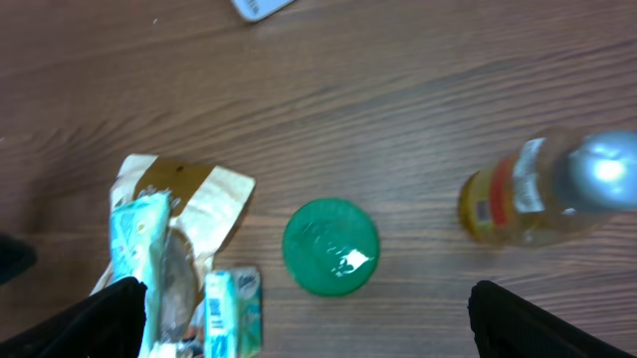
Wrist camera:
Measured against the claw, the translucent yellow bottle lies right.
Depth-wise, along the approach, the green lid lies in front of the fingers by 10.4 centimetres.
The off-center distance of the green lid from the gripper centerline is 0.9 centimetres right.
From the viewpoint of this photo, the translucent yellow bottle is 14.1 centimetres away.
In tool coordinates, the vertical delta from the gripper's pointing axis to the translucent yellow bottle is 0.7 centimetres up.
